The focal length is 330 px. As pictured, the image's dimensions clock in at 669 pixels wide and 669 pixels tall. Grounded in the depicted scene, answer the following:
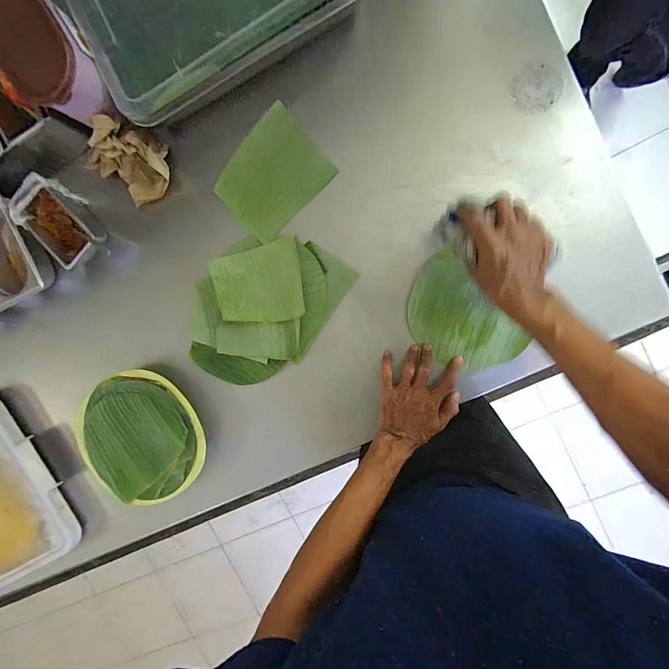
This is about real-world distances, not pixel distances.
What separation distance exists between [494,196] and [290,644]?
0.515 meters

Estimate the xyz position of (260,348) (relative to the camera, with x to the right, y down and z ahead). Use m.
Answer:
(-0.126, 0.025, 0.563)

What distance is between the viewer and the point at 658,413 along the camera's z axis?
29.1cm

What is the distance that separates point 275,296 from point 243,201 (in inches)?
6.35

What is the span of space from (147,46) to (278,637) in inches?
29.84

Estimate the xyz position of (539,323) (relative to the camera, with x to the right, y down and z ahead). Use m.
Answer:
(0.228, -0.013, 0.369)

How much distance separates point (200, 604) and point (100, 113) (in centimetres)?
231.5

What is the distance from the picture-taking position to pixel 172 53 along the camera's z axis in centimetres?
49.4

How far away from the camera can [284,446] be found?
27.11 inches

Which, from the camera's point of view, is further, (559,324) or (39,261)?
(39,261)

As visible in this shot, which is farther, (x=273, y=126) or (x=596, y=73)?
(x=596, y=73)

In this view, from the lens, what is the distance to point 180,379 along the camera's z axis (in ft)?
2.143

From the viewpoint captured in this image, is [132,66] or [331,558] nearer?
[331,558]

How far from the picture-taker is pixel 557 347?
0.358m

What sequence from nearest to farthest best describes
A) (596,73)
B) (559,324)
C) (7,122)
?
(559,324) < (7,122) < (596,73)

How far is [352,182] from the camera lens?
0.517 metres

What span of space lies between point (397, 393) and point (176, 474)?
418mm

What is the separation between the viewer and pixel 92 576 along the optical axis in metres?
2.043

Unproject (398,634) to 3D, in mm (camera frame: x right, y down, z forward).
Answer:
(65, 306, 337)

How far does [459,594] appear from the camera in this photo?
35.3 cm

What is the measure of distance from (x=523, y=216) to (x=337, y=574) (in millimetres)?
457

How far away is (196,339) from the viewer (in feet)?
1.901

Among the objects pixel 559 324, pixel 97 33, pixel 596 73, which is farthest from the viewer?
pixel 596 73
